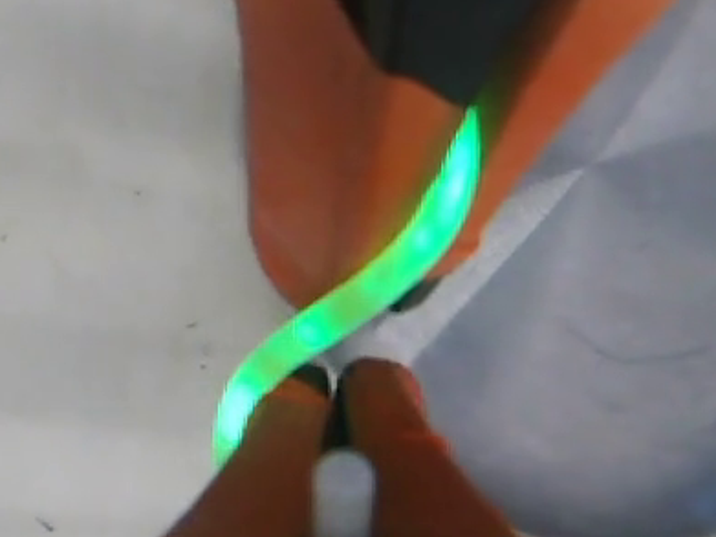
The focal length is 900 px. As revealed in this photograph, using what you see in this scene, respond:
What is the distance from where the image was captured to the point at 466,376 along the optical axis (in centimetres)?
27.1

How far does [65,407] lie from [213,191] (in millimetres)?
70

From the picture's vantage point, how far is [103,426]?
0.243 metres

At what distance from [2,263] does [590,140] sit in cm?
18.8

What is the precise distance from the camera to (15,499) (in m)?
0.234

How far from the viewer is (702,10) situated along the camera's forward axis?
1.061ft

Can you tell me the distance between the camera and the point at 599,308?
294 millimetres

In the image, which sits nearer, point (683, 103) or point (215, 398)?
point (215, 398)

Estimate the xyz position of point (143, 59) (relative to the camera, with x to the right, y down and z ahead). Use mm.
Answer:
(-62, -60, 254)

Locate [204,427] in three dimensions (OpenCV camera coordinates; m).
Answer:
(-0.042, 0.043, 0.252)

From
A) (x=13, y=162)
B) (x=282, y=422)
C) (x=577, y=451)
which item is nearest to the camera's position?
(x=282, y=422)

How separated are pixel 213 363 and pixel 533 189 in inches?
4.57

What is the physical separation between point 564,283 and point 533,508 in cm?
6.9

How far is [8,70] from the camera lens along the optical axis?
0.241 metres

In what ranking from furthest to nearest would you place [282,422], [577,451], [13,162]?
[577,451] > [13,162] > [282,422]

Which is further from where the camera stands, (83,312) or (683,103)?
(683,103)

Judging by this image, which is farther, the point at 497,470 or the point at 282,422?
the point at 497,470

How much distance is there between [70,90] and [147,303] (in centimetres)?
6.3

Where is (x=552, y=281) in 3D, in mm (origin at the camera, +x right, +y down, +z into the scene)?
(61, 4, 288)

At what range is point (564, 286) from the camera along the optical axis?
0.950 feet

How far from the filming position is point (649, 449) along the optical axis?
0.294 metres

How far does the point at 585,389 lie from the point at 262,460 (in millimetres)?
213

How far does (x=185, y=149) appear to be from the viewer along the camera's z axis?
0.256m
